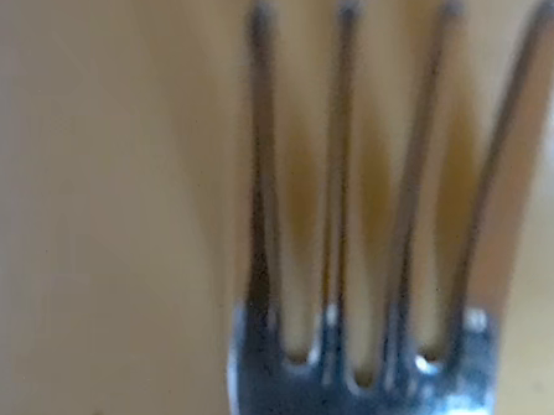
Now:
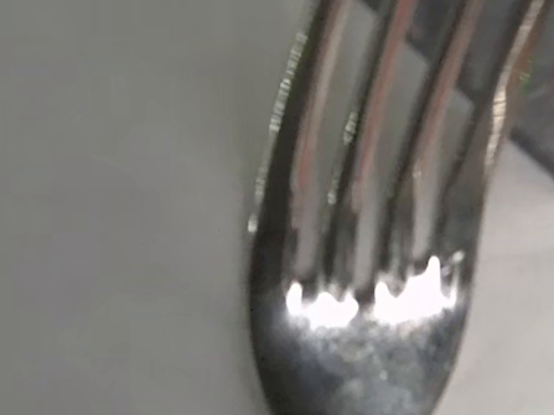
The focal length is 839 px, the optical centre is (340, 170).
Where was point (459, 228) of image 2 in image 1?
moved
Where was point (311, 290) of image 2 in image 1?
moved
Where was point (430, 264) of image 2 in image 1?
moved
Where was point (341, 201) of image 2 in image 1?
moved
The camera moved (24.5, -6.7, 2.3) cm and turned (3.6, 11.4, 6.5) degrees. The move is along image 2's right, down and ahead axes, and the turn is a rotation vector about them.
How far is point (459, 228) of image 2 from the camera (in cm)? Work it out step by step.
Match in image 1: it moved, so can't triangulate
Depth ≈ 7.7 cm
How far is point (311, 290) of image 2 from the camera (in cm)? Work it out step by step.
Match in image 1: it moved, so can't triangulate
Depth ≈ 7.6 cm
